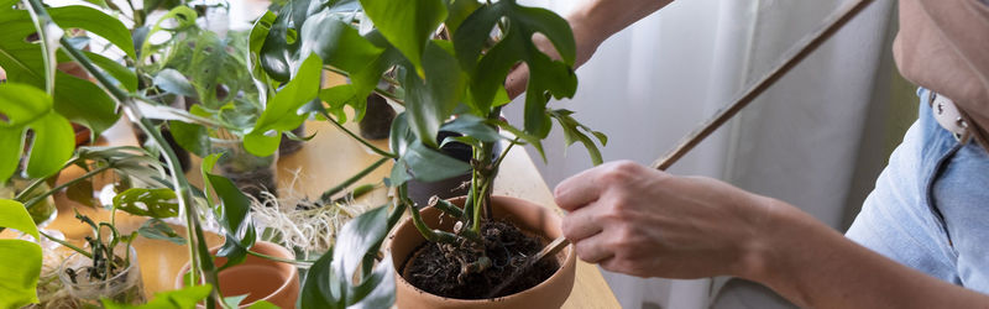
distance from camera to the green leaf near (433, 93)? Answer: approx. 759 millimeters
